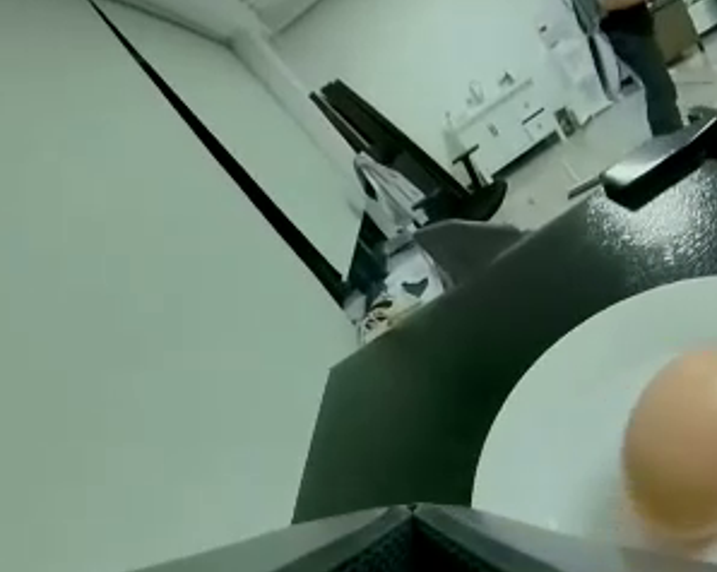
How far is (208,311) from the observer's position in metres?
1.009

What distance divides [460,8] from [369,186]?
111.85 inches

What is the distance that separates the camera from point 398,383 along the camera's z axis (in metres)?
0.256

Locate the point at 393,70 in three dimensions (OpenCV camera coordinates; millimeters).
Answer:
(342, -2507, 3968)

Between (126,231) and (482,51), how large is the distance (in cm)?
441.3

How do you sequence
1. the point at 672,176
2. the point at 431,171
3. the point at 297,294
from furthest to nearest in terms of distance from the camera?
the point at 431,171
the point at 297,294
the point at 672,176

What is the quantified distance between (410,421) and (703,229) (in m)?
0.209

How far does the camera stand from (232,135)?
189.3 centimetres

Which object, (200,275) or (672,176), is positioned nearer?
(672,176)

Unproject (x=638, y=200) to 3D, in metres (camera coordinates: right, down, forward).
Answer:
(0.187, -0.064, 0.203)

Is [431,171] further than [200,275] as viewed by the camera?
Yes

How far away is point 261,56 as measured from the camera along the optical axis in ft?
10.491

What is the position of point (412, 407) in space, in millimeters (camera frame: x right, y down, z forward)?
(34, 79, 224)

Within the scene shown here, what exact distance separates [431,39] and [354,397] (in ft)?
15.391

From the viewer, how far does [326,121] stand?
3367 mm

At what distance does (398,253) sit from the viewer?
8.691 feet

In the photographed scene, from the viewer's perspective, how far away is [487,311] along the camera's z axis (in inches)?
9.52

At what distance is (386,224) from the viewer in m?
2.934

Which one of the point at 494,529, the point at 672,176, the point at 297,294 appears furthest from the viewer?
the point at 297,294

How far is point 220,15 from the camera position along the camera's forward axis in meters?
2.724

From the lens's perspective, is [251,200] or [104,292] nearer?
[104,292]

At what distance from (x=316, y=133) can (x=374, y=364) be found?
346.4 centimetres

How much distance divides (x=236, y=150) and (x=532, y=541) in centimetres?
201.9
